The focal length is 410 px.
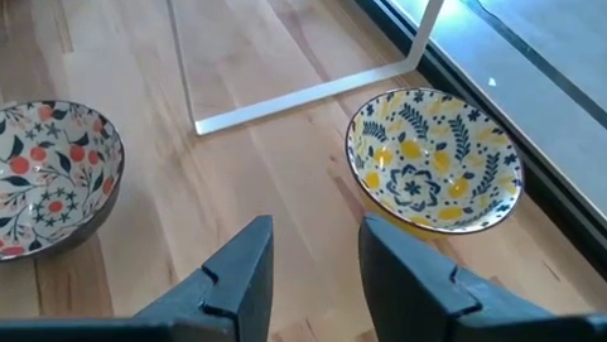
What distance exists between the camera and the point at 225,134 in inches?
13.63

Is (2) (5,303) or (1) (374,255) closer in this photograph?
(1) (374,255)

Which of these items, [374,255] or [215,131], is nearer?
[374,255]

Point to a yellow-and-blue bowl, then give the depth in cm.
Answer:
[434, 160], 33.0 cm

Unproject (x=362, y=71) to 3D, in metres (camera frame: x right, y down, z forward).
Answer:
(0.058, -0.098, 0.404)

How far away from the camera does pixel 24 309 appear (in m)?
0.253

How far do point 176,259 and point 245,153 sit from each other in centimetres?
10.3

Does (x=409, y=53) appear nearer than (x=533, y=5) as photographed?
Yes

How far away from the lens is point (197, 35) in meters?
0.413

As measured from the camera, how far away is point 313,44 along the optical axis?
42.0cm

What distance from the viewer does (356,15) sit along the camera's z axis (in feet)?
1.487

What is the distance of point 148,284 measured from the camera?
0.269 metres

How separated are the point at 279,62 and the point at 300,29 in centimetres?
5.8

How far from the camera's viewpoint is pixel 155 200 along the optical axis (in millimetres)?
305

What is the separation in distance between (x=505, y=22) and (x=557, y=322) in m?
2.182

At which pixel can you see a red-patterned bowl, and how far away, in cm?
(19, 179), 28.5 cm

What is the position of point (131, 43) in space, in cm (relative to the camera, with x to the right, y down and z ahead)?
(-17.3, -12.8, 39.9)

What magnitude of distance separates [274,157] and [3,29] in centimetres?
31.8

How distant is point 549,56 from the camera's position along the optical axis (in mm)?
1789
